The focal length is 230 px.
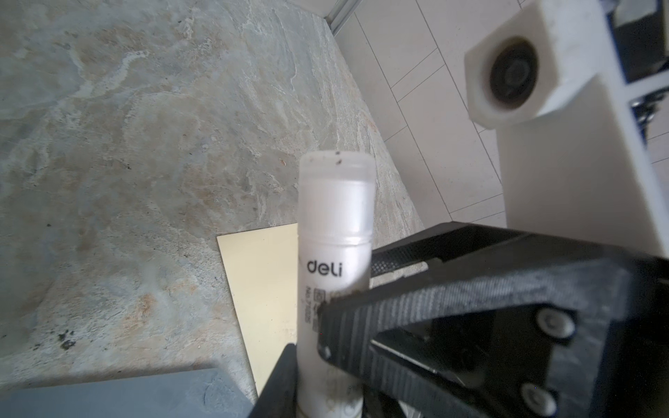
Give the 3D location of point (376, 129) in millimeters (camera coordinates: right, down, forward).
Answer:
(132, -213, 573)

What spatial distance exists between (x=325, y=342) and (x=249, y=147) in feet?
0.926

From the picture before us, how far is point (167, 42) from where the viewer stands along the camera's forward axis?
0.273 meters

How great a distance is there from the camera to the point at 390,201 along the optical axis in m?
0.510

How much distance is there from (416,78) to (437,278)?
62.3 cm

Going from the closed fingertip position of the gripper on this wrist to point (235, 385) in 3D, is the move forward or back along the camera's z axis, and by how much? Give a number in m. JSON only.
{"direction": "forward", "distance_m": 0.115}

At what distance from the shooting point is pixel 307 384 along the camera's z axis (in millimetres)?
76

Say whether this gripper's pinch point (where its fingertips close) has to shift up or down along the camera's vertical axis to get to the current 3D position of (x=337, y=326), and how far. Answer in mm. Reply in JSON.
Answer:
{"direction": "up", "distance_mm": 22}

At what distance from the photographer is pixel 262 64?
370 mm

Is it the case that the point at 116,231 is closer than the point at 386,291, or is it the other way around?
the point at 386,291

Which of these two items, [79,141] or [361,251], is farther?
[79,141]

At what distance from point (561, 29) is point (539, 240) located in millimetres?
59

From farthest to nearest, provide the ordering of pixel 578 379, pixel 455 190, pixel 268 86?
pixel 455 190, pixel 268 86, pixel 578 379

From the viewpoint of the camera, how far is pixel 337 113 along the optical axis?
0.473 meters

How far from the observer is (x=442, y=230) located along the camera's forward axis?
4.27 inches

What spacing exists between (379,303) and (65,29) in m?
0.341

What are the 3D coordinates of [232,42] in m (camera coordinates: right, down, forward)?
(-0.132, -0.245, 0.340)

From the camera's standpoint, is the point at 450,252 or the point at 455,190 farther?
the point at 455,190

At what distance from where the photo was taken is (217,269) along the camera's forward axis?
23.2 cm

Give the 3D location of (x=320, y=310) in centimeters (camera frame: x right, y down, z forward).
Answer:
(-0.1, 2.6, 7.3)

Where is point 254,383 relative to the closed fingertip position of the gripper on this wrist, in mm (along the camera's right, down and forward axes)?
(-64, 92, 128)

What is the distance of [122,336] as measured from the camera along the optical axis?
0.174 meters

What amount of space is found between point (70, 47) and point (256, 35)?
25.1 cm

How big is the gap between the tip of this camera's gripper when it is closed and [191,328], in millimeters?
161

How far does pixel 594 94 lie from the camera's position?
69 mm

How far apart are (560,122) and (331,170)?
8.0cm

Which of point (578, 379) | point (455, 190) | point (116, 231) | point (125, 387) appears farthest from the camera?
point (455, 190)
